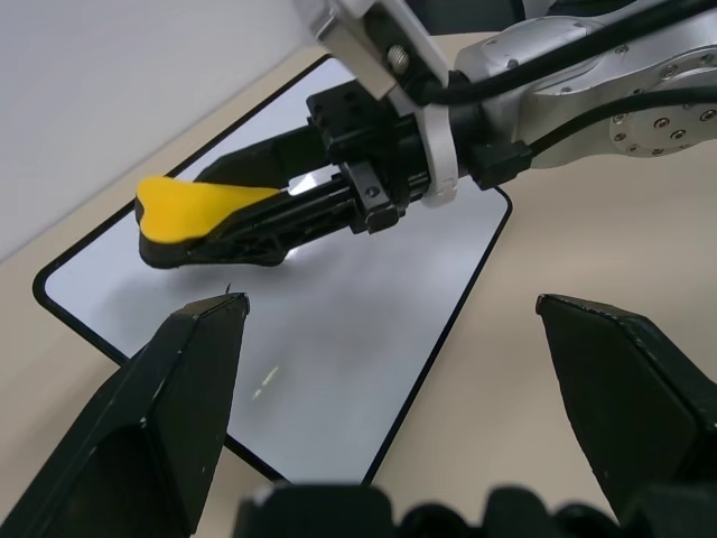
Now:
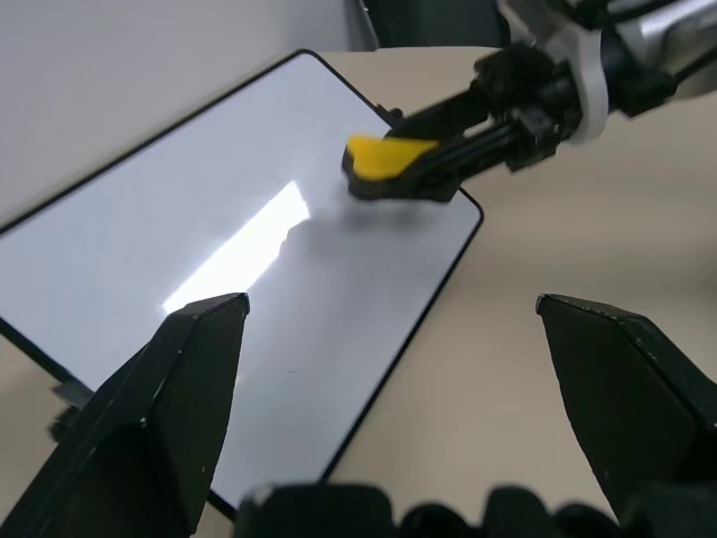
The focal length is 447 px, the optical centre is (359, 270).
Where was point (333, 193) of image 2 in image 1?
hidden
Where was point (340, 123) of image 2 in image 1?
hidden
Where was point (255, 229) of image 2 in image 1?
hidden
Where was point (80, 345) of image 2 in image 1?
hidden
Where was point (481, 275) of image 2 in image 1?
[514, 264]
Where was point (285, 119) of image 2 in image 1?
hidden
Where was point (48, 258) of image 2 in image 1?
[113, 272]
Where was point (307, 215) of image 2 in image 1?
hidden
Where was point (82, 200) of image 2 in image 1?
hidden
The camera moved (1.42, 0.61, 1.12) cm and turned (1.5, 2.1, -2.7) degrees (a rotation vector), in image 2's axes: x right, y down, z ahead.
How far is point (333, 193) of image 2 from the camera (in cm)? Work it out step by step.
Match in image 1: hidden, so can't triangulate
Depth by eye ≈ 29.9 cm
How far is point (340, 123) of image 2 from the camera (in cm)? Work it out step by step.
Match in image 1: hidden, so can't triangulate
Depth by eye ≈ 32.4 cm
